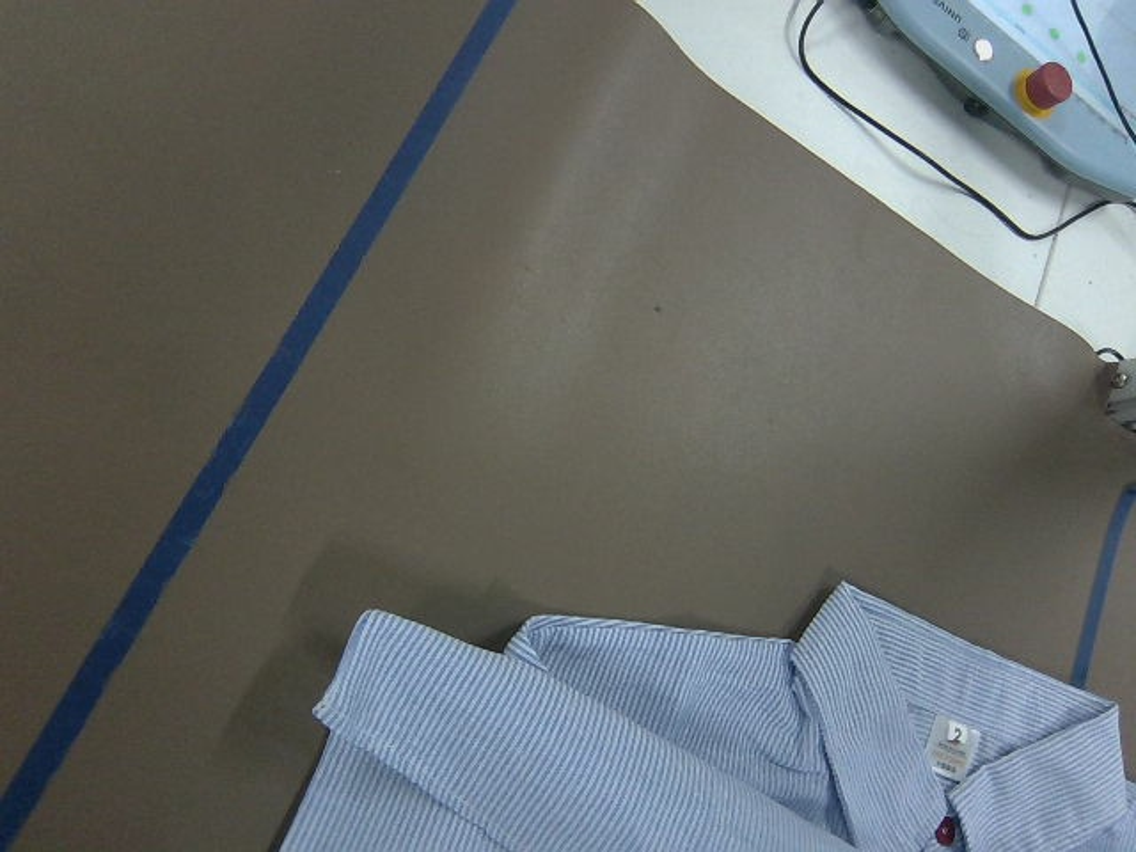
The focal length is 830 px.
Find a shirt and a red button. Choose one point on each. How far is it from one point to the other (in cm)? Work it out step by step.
Shirt: at (606, 735), depth ~ 28.1 cm
Red button: at (1051, 84), depth ~ 55.0 cm
Difference across the image ~ 45.7 cm
Depth difference = 55.0 - 28.1 = 26.9 cm
Total distance = sqrt(difference across the image**2 + depth difference**2) = sqrt(45.7**2 + 26.9**2) = 53.0 cm
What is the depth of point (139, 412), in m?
0.278
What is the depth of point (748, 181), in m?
0.384
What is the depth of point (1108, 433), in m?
0.439
